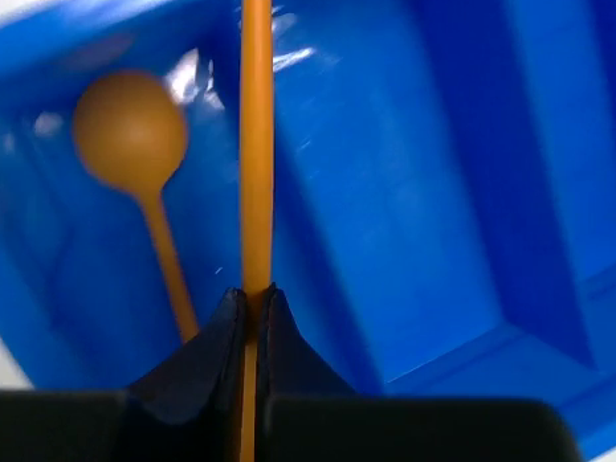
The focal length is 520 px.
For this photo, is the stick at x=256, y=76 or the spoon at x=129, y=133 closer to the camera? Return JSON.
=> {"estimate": "stick"}
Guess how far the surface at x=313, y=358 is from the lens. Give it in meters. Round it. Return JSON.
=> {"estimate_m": 0.09}
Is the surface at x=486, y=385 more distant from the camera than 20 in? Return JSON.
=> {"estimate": false}
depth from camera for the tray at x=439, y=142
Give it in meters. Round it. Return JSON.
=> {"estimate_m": 0.23}
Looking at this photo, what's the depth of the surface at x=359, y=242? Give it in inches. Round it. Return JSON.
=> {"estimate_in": 9}
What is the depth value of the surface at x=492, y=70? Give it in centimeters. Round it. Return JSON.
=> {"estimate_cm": 19}
